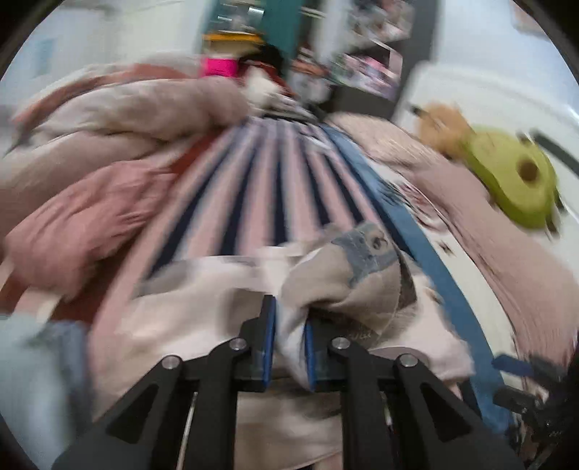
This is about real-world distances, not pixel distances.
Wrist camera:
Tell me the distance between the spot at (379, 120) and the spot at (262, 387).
53.0 inches
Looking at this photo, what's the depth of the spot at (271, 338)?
3.4 inches
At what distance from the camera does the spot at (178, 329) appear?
5.0 inches
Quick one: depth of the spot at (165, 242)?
9.9 inches
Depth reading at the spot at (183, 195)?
13.5 inches
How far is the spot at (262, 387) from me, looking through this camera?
2.5 inches
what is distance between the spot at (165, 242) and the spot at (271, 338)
8.9 inches
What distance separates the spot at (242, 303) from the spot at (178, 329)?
2.0 inches
